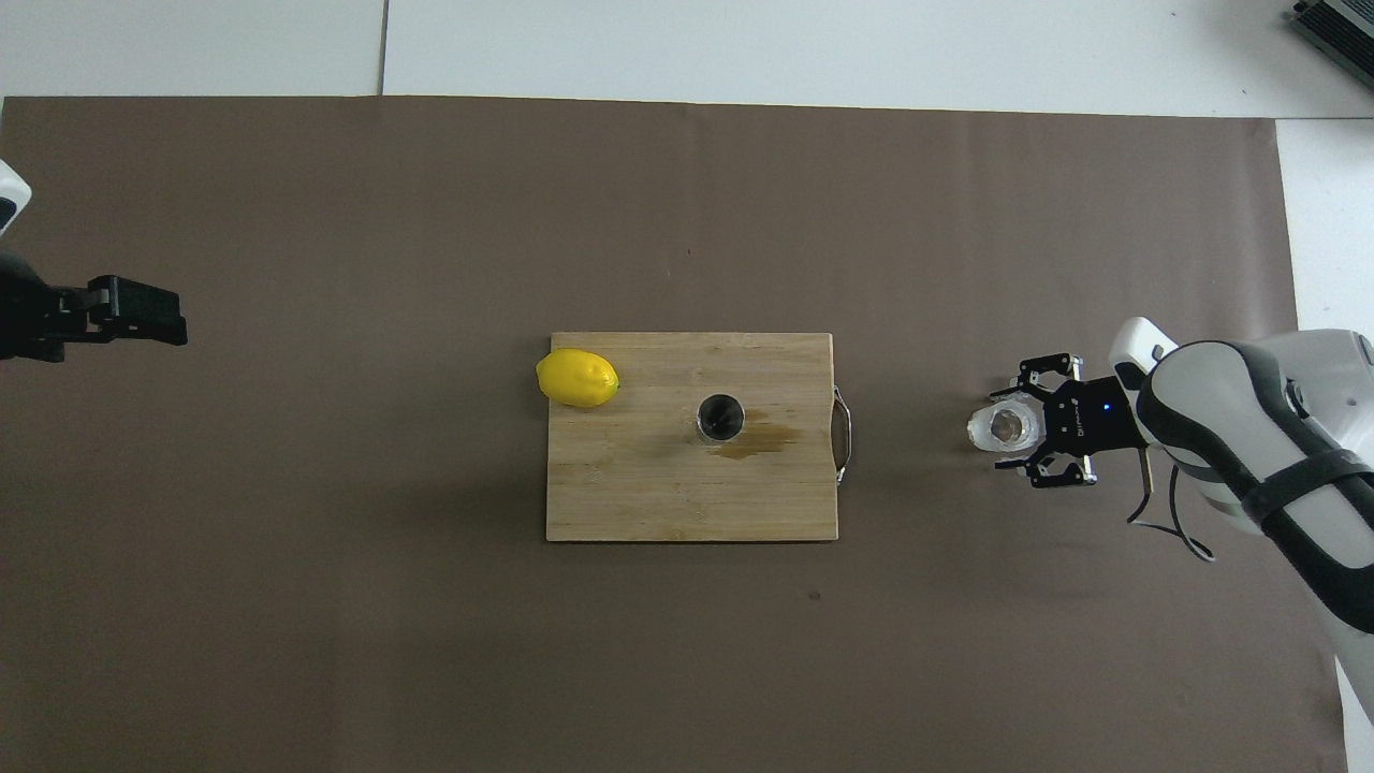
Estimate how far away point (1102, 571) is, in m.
0.855
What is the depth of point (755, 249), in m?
0.905
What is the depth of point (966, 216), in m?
0.920
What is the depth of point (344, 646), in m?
0.823
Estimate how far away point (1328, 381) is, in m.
0.585
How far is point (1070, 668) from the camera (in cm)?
84.7
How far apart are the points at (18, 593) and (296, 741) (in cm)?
36.1
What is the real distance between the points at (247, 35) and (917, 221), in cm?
88.6
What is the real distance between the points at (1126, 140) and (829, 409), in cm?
52.1
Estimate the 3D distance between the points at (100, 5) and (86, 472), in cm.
60.9
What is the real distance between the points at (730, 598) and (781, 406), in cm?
23.0
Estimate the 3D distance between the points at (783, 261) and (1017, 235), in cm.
29.5
